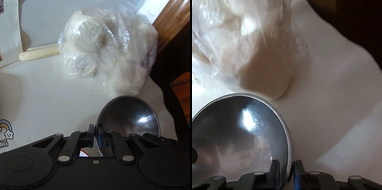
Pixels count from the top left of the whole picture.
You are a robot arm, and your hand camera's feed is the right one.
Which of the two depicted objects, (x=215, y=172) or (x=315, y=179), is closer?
(x=315, y=179)

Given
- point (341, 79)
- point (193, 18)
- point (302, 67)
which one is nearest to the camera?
point (193, 18)

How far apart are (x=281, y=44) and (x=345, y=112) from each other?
0.105m

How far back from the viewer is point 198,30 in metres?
0.186

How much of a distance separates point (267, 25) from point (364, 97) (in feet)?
0.443

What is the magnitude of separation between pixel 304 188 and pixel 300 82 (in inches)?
6.69

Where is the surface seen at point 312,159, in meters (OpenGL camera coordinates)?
(0.026, -0.068, -0.188)

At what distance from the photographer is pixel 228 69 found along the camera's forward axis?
17.8 cm

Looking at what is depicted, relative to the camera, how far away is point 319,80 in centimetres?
23.7

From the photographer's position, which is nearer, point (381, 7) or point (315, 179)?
point (315, 179)

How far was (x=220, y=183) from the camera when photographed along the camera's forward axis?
0.077 metres

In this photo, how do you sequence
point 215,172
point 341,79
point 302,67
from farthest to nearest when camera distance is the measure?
point 302,67 > point 341,79 > point 215,172

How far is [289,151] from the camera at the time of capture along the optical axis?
13.2 centimetres

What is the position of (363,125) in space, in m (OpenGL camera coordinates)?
(0.083, -0.032, -0.192)

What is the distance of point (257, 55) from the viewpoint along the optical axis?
0.185 meters

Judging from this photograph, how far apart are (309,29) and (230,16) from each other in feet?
0.490

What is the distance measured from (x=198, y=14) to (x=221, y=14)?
28 millimetres

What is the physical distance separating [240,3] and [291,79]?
0.117m

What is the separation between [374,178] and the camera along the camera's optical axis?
160mm

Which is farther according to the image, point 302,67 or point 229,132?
point 302,67

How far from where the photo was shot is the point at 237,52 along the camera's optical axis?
0.180 m

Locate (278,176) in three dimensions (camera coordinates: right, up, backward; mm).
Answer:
(-5, -47, -102)

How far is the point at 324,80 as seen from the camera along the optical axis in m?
0.235
